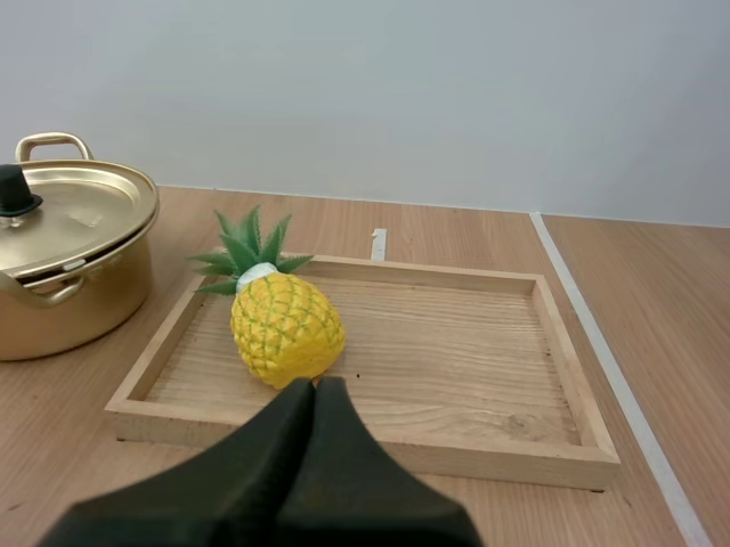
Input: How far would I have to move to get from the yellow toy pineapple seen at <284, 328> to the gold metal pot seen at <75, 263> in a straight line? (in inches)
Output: approx. 4.9 inches
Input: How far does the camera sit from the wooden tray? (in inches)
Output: approx. 11.0 inches
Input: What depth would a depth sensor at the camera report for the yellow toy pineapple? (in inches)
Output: approx. 9.0 inches
